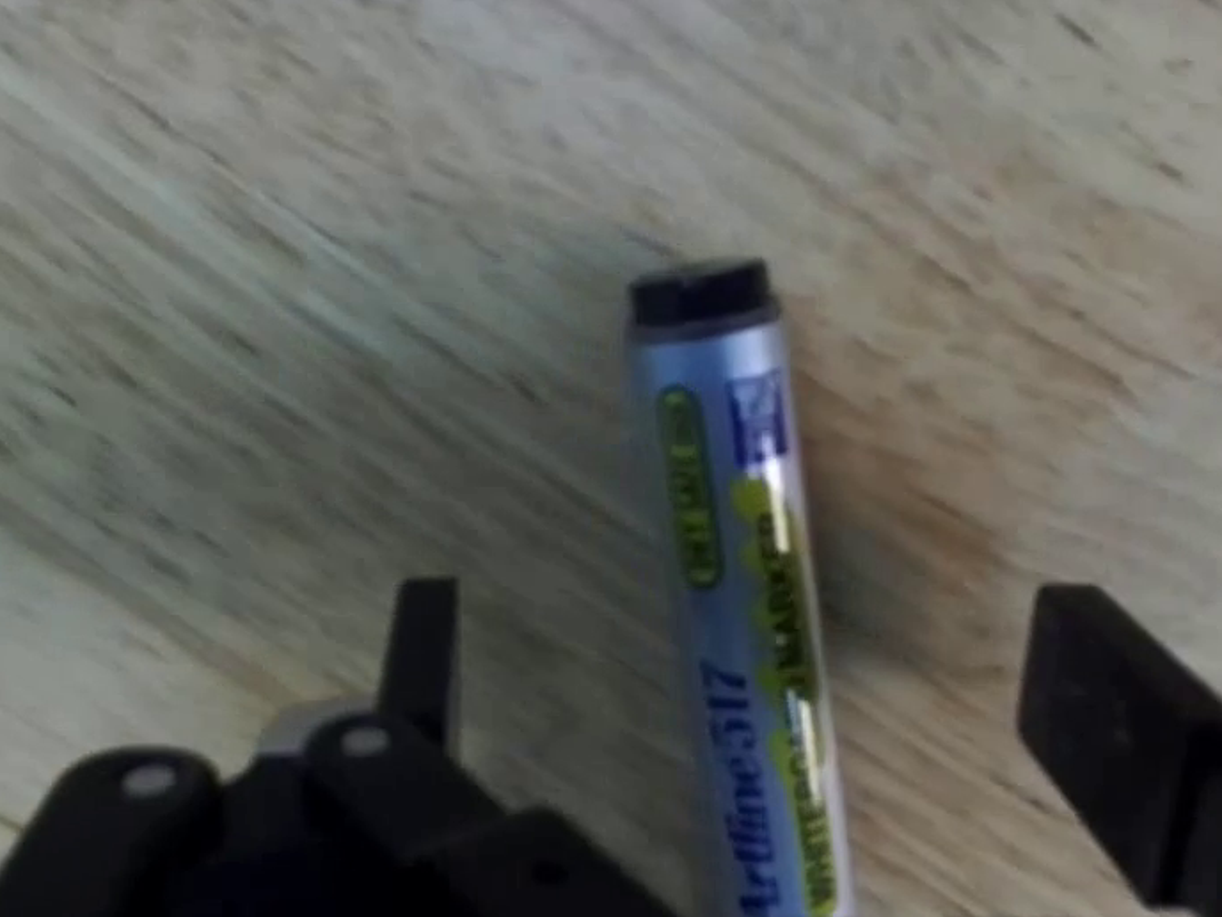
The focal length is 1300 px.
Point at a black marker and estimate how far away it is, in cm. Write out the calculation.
Pixel: (752, 596)
Edges: (682, 606), (814, 586)
Span in pixels = sqrt((814 - 682)^2 + (606 - 586)^2) = 134 px
True span: about 1.6 cm
Distance from the camera = focal length * true span / span in pixels = 1300 * 1.6 / 134 = 15.5 cm
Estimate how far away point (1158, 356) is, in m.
0.163
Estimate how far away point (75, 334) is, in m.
0.171
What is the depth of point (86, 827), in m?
0.106
